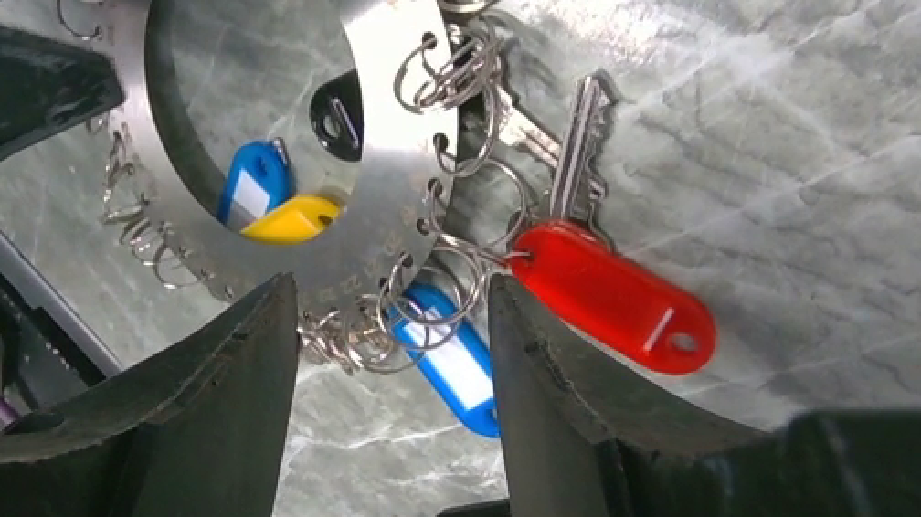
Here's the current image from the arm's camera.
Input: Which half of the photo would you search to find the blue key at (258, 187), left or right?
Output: Left
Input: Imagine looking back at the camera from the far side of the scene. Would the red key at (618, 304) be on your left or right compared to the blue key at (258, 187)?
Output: Left
